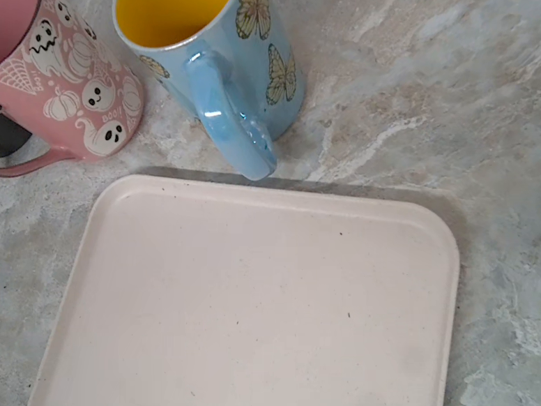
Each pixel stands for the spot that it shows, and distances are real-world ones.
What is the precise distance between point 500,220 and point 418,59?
12.1 cm

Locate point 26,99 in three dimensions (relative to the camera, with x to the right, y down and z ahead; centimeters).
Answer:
(-16.3, -6.4, 31.9)

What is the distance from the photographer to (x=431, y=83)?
12.55 inches

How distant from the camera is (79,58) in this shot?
1.084ft

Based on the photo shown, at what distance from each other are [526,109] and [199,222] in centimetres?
22.6

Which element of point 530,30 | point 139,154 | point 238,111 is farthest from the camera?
point 139,154

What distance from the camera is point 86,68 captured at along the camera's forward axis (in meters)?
0.338

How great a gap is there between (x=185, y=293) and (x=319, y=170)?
123 mm

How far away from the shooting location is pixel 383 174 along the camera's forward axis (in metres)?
0.309

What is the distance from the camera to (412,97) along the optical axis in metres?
0.320

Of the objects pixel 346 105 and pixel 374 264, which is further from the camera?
pixel 346 105

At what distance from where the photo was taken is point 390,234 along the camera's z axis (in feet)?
0.946

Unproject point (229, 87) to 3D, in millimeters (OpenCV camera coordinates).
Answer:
(-22, -57, 255)

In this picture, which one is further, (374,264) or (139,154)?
(139,154)

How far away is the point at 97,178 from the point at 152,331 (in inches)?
5.54

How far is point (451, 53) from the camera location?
32.1 cm

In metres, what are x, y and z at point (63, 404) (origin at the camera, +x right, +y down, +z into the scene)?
(-0.147, 0.134, 0.329)

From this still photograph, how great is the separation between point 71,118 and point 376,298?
245 millimetres

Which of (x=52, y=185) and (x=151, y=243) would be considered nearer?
(x=151, y=243)

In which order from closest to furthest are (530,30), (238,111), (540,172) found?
1. (238,111)
2. (540,172)
3. (530,30)

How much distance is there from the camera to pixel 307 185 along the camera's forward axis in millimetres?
326

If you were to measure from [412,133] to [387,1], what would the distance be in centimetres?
10.7

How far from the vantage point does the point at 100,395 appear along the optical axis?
321 millimetres
